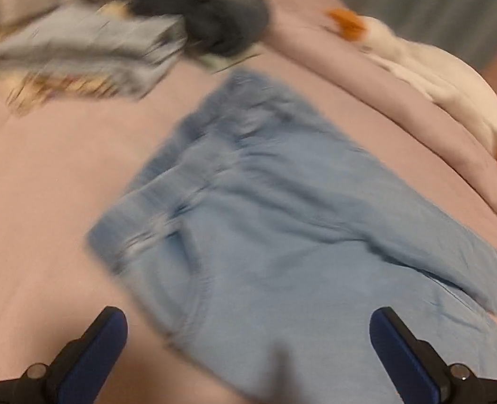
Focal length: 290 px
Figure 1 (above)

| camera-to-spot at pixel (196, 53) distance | 354 mm |
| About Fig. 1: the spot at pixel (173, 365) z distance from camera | 148 mm |
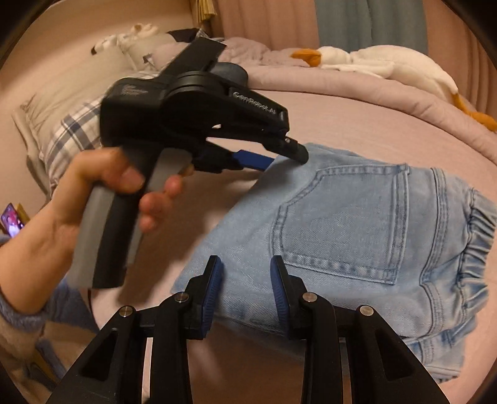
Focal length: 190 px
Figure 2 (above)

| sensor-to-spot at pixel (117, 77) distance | 632 mm |
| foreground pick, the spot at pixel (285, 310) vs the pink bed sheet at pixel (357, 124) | The spot at pixel (285, 310) |
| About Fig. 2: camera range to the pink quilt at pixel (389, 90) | 329 mm |
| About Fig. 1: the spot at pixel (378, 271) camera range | 234 mm |
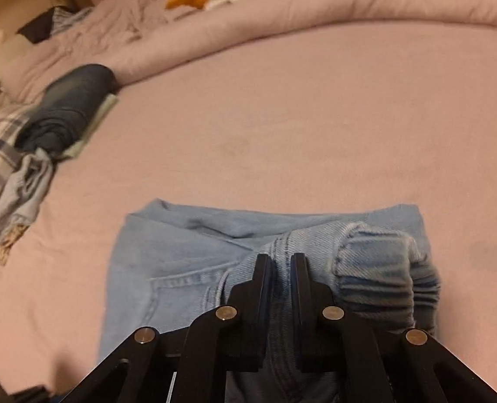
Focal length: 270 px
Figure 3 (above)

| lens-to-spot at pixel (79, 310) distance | 216 mm |
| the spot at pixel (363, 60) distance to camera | 286 mm |
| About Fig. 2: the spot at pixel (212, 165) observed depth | 196 mm |
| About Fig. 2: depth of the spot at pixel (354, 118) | 314 mm |
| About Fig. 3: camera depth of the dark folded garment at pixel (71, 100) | 423 mm |
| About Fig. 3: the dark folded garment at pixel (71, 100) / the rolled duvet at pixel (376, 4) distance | 591 mm |
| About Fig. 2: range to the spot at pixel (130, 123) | 84 mm |
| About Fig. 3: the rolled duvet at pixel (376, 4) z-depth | 325 mm |
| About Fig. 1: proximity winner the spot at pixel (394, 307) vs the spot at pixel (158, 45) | The spot at pixel (394, 307) |
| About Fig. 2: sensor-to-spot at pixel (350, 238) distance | 122 mm |
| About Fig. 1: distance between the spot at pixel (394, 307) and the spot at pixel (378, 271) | 36 mm |
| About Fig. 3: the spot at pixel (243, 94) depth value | 327 mm |
